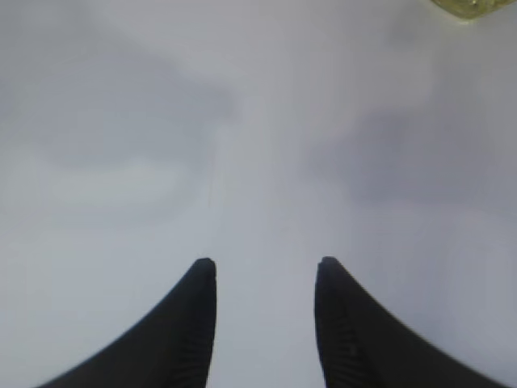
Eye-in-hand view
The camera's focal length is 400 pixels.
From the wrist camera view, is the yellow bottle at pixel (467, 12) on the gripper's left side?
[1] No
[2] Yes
1
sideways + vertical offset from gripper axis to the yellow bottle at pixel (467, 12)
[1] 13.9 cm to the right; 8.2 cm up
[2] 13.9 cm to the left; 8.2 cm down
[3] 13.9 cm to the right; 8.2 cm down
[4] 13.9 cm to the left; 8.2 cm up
1
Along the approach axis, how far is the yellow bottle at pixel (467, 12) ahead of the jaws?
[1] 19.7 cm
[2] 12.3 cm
1
